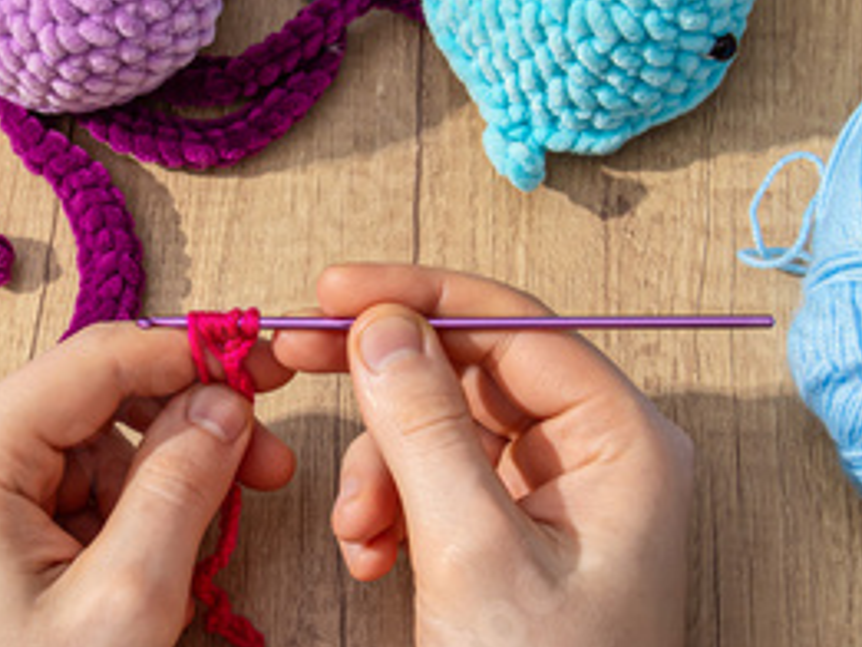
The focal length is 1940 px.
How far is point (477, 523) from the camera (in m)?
0.427
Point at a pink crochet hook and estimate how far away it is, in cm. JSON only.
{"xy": [523, 321], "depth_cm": 45.2}
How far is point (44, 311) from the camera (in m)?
0.521
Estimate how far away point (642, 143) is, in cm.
52.6
